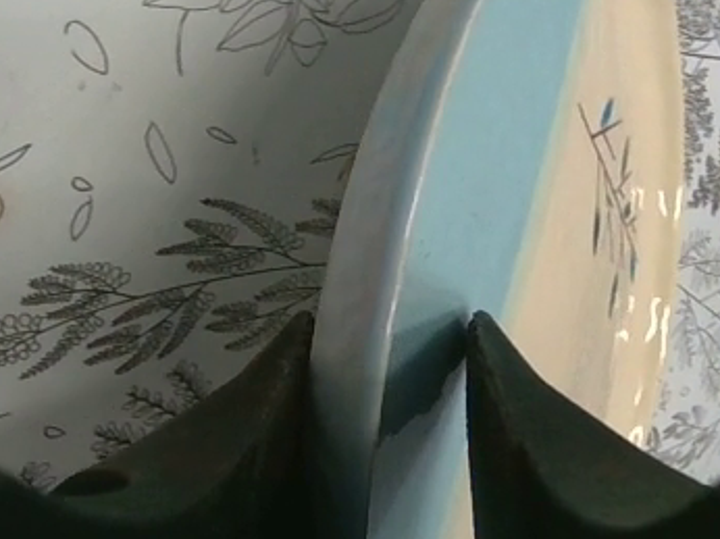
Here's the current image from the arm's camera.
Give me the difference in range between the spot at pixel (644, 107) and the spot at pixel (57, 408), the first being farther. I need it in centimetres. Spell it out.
seven centimetres
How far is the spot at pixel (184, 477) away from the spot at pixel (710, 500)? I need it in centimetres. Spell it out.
five centimetres
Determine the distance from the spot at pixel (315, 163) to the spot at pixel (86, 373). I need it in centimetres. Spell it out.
seven centimetres
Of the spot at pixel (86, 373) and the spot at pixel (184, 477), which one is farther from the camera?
the spot at pixel (86, 373)
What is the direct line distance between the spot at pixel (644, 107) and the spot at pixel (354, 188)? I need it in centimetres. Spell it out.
fifteen centimetres
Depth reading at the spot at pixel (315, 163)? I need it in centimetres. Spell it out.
eighteen centimetres
